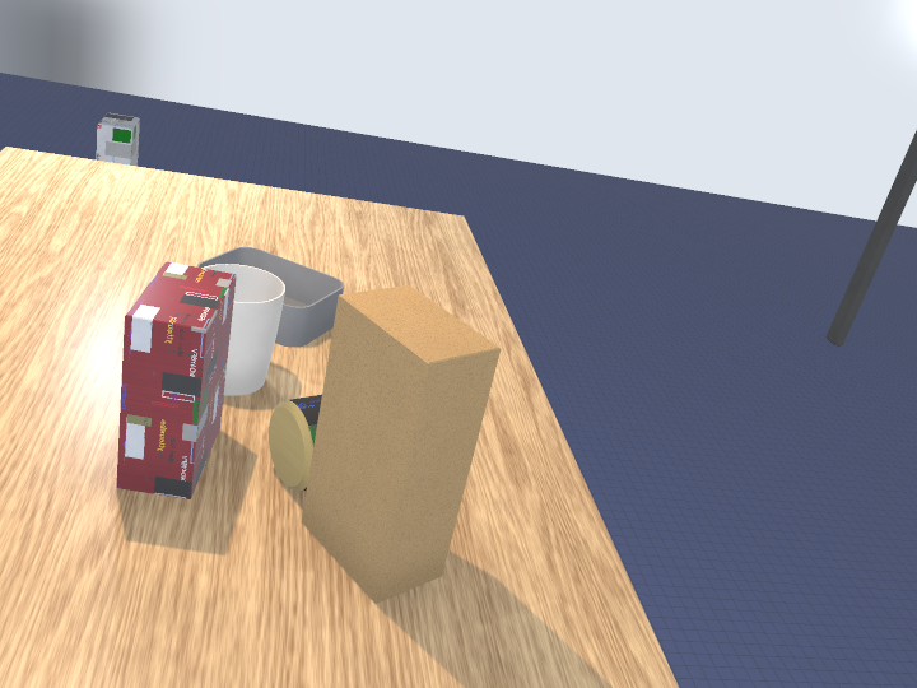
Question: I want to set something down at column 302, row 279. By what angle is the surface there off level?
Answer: ~90 degrees

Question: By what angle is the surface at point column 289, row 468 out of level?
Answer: ~90 degrees

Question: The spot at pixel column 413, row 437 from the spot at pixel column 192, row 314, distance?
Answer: ~17.4 cm

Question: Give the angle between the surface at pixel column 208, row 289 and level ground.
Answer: ~0 degrees

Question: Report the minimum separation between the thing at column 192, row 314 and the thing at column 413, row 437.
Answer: ~7.8 cm

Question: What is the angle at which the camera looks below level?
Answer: ~26 degrees

